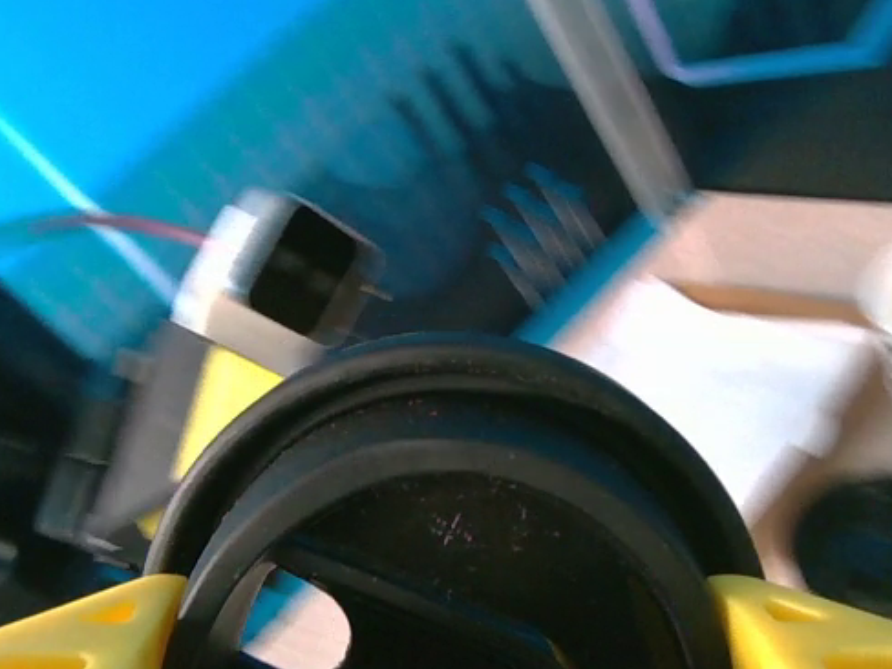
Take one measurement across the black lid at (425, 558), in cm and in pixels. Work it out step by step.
Real span: about 8.1 cm
Opposite edges: (147, 558), (757, 558)
Span in the image = 757 - 147 = 610 px
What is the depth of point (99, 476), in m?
0.202
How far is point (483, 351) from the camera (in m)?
0.091
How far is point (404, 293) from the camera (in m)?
0.773
